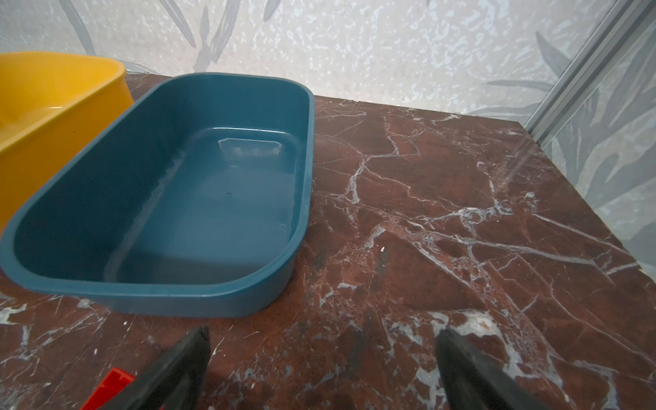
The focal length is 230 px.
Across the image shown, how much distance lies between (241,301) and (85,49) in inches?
22.89

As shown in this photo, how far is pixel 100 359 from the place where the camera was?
0.471ft

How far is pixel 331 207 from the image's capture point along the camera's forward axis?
0.236 meters

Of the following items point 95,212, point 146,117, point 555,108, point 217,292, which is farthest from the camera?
point 555,108

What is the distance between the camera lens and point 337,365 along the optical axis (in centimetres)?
15.0

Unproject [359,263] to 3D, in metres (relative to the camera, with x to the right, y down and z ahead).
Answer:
(0.034, 0.046, 0.198)

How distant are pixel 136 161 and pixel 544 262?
38.1cm

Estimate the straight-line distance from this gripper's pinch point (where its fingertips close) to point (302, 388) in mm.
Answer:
72

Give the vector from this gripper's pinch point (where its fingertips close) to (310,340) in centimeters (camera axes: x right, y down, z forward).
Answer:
(-0.5, 3.6, 6.4)

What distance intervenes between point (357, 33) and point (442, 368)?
409 millimetres

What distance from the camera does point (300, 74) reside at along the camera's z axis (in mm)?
403

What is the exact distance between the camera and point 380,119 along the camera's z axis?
1.173 feet

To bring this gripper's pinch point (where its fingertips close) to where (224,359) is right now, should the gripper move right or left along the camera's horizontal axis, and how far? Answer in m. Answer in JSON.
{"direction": "left", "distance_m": 0.060}

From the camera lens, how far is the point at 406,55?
1.204ft

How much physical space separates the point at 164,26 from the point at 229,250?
1.349 feet

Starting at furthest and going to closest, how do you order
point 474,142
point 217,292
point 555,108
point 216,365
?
point 555,108 > point 474,142 > point 216,365 > point 217,292

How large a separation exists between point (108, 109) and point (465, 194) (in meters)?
0.396

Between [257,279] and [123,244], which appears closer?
[257,279]

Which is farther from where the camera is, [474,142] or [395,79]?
[395,79]

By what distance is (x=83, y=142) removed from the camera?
21.9cm

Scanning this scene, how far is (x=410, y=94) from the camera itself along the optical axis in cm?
40.3

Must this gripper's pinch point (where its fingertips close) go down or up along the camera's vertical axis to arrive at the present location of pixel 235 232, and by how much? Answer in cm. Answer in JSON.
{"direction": "up", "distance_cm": 2.9}

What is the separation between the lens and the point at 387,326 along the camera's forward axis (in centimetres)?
16.8

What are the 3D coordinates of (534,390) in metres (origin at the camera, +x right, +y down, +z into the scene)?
(0.139, 0.111, 0.149)

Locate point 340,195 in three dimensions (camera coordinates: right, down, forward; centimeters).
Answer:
(2.2, -1.1, 24.9)

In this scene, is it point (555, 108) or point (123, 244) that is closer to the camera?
point (123, 244)

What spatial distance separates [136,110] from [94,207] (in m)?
0.091
